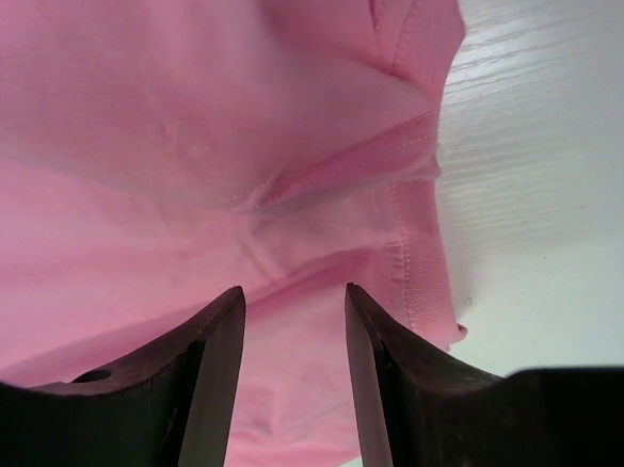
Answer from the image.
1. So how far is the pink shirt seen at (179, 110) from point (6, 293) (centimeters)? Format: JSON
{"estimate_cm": 14}
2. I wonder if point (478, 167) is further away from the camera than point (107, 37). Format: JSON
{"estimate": true}
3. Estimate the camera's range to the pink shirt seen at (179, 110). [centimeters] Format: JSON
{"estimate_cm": 13}
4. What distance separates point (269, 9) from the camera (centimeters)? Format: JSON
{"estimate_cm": 12}
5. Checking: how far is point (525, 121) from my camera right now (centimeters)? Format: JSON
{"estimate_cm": 14}
